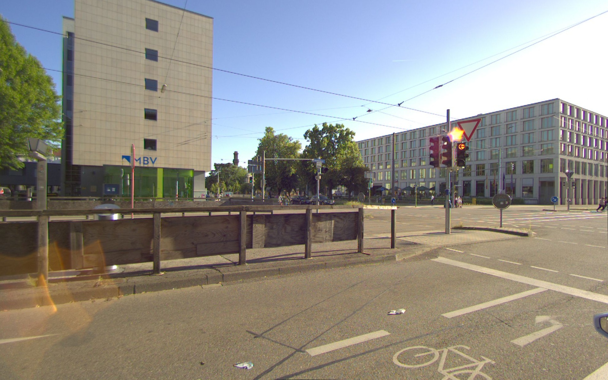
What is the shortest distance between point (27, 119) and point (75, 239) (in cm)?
2931

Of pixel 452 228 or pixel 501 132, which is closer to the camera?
pixel 452 228

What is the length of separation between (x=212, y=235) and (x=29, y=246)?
2467mm

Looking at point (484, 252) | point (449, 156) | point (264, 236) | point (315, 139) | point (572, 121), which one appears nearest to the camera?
point (264, 236)

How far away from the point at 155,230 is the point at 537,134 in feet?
293

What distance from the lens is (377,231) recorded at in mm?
11601

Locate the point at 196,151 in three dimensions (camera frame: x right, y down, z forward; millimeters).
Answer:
(-13453, -4784, 38326)

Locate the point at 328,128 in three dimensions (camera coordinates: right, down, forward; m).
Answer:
(4.75, -12.93, 66.05)

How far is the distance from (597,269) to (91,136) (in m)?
39.7

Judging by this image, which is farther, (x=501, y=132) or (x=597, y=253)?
(x=501, y=132)

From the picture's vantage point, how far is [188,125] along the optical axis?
37.9m

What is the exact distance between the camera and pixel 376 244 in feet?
27.2

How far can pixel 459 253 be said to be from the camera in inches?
306

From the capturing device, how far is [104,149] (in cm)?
3357

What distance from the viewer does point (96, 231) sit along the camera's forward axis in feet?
15.3

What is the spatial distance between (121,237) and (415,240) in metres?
7.70

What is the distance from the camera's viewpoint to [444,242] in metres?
9.04

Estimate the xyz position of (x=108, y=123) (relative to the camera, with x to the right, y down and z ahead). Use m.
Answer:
(-21.38, -7.20, 33.72)

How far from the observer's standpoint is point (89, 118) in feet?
108

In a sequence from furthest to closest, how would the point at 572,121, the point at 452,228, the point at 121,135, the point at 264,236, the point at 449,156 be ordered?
the point at 572,121
the point at 121,135
the point at 452,228
the point at 449,156
the point at 264,236

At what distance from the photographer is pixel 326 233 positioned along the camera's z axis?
267 inches

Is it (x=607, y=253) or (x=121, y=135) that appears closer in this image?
(x=607, y=253)

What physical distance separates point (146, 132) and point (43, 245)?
116 feet
